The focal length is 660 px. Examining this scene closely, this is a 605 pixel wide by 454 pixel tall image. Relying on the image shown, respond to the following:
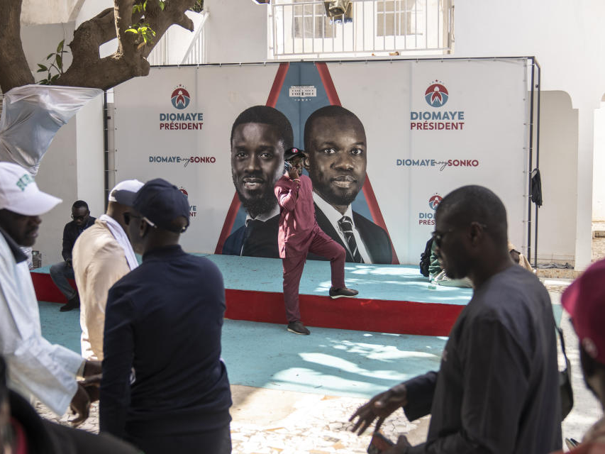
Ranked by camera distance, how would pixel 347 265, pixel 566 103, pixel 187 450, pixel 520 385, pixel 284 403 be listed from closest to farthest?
pixel 520 385 < pixel 187 450 < pixel 284 403 < pixel 347 265 < pixel 566 103

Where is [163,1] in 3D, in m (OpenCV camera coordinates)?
(-1.52, -2.47, 7.18)

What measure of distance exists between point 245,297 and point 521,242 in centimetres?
462

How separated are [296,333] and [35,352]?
5.05m

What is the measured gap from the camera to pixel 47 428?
1.30m

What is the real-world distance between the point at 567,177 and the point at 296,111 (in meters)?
5.47

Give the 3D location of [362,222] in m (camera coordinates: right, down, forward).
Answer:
(0.99, -0.08, 10.83)

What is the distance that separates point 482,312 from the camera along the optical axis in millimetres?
1825

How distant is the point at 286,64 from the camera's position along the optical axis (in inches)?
432

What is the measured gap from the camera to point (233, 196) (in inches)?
445

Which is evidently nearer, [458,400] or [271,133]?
[458,400]

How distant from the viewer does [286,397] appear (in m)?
5.29

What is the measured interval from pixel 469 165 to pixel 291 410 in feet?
21.4

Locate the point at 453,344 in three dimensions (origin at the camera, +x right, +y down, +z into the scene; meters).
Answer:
(0.45, 0.35, 1.95)

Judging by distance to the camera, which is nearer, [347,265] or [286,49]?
[347,265]

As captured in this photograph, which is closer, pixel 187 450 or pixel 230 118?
pixel 187 450

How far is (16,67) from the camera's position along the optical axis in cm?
636

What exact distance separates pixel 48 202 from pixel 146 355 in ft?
2.49

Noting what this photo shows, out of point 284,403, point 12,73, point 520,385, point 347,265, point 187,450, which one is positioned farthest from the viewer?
point 347,265

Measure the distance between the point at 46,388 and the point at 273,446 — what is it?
2096mm

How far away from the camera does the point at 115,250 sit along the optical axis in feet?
10.6

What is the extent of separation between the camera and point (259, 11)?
14.7 m

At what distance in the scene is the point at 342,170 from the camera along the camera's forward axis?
10.9 meters
